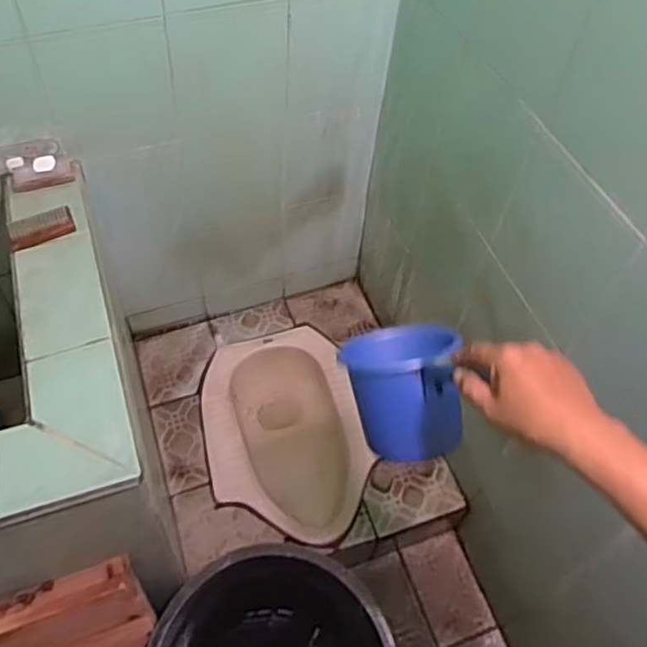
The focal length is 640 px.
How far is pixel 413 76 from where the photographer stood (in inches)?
43.45

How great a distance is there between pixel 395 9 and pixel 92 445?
2.764 feet

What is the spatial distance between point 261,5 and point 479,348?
2.229 feet

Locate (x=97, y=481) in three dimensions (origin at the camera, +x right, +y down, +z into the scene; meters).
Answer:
(-0.272, 0.178, 0.793)

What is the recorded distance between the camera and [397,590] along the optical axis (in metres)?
1.571

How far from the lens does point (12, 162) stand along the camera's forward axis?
3.410 ft

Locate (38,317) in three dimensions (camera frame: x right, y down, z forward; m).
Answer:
(-0.418, -0.017, 0.923)

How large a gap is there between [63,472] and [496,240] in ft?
2.265

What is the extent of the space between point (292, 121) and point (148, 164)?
283mm

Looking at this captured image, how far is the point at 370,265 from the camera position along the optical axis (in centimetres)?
160.2

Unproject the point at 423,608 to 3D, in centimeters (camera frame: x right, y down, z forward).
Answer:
(21.1, 60.3, 156.3)

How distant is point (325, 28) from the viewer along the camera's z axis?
103.5cm

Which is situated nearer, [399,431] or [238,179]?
[399,431]

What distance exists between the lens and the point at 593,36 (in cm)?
68.4

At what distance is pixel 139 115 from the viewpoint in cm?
103.4

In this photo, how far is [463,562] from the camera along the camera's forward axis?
1.596 meters

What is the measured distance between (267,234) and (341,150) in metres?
0.269

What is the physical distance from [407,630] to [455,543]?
0.209m

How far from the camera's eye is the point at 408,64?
3.630 ft
